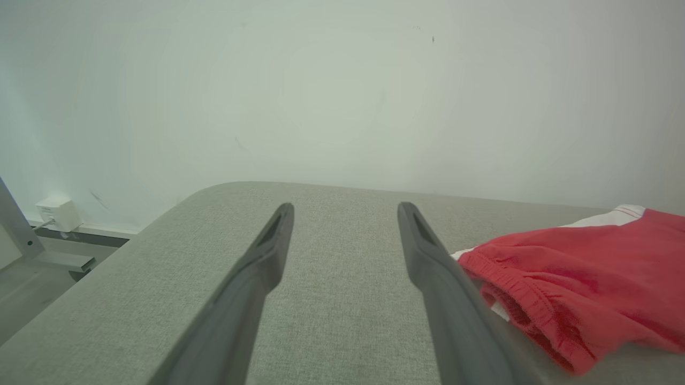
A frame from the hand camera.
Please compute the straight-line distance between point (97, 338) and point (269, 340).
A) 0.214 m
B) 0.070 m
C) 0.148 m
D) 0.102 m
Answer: C
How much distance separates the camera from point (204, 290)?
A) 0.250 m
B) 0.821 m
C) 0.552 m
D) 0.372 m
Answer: A
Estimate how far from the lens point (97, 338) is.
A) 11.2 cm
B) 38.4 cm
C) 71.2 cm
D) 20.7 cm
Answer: D
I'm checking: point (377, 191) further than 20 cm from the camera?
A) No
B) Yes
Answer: B
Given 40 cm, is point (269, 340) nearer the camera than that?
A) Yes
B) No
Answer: A
